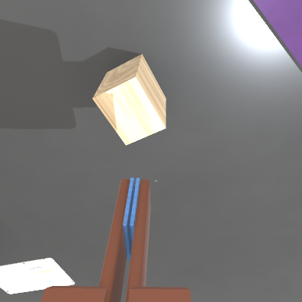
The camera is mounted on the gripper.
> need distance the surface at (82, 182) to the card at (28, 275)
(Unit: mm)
159
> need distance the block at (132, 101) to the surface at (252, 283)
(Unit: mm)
265
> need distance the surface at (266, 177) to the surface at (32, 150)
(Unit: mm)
174
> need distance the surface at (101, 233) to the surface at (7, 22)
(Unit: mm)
178
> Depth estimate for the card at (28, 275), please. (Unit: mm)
291
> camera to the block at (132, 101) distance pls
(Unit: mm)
124
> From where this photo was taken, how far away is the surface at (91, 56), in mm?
149
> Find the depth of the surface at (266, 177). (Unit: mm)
194
